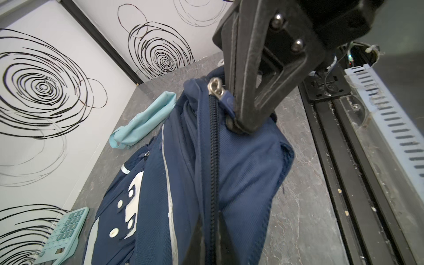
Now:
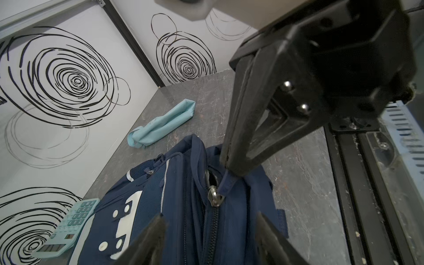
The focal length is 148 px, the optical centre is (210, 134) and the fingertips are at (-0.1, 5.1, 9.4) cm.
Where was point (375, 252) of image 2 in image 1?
[355, 203]
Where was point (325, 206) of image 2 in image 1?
[309, 171]
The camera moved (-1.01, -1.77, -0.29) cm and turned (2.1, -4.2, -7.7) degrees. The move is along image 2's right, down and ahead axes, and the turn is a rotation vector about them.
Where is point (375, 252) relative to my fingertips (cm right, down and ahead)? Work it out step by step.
In image 1: (355, 203)
Lens distortion: small, but non-square pixels can throw off triangulation
Depth by eye ≈ 19.5 cm
Right of the camera ≈ 21.9 cm
Down from the camera ≈ 14.5 cm
From the fingertips = (right, down, depth) - fingertips = (21.9, 14.5, 19.5) - (-0.1, 5.1, 9.4) = (22.0, 9.4, 10.1) cm
If I closed now, would that point be between the fingertips? no
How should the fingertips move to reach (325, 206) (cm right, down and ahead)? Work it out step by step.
In image 1: (309, 171)
Lens distortion: small, but non-square pixels can throw off triangulation
Depth by eye ≈ 24.3 cm
Right of the camera ≈ 19.0 cm
Down from the camera ≈ 11.0 cm
From the fingertips = (right, down, depth) - fingertips = (19.0, 11.0, 24.3) - (-0.1, 5.1, 9.4) = (19.1, 5.9, 14.9) cm
If I closed now, would that point be between the fingertips? no
